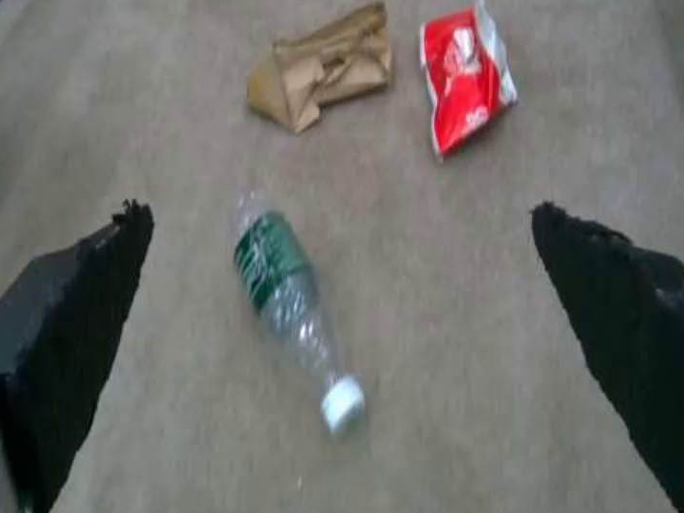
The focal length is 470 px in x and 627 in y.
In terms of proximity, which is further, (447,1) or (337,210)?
(447,1)

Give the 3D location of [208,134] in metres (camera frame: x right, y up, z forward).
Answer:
(-0.169, 0.116, 0.573)

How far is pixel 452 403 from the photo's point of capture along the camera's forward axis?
1.256 ft

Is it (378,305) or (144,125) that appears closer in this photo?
(378,305)

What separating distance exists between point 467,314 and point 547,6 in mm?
340

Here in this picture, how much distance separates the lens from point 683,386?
0.279ft

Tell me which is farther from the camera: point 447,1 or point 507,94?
point 447,1

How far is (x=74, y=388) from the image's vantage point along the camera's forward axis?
0.273 feet

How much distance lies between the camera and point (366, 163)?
1.669 feet

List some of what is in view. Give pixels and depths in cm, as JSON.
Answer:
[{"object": "bottle", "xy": [274, 262], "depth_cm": 39.1}]

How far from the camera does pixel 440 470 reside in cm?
36.2

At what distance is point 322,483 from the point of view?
0.369 meters

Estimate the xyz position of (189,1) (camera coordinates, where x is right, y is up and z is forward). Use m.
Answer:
(-0.248, 0.310, 0.726)

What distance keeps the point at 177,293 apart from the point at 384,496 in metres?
0.253

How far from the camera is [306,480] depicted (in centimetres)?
37.1

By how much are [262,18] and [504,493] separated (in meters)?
0.553

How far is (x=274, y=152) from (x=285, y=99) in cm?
4.9

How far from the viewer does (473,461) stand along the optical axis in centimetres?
36.1
